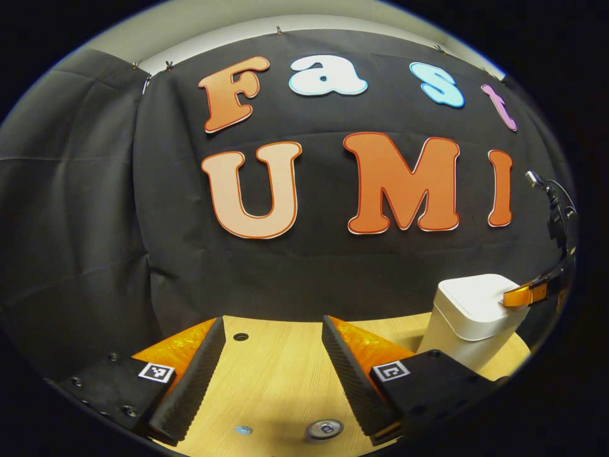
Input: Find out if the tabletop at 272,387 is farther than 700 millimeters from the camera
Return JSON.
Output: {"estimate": false}
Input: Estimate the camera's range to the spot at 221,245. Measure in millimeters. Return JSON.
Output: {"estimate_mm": 602}
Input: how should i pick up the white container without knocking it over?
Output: grip it evenly on both sides of its body and lift it straight up slowly.
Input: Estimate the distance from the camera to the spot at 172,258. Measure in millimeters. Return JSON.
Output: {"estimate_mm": 584}
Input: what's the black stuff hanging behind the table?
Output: a black cloth backdrop
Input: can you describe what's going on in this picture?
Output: a two-fingered gripper with orange and black fingers is pointed at a light wood table, seen through a fisheye lens. a white container sits on the right side of the table, and a few small round things are on the surface. big colorful letters are stuck to a dark backdrop behind it.
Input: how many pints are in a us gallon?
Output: there are 8 pints in a us gallon.
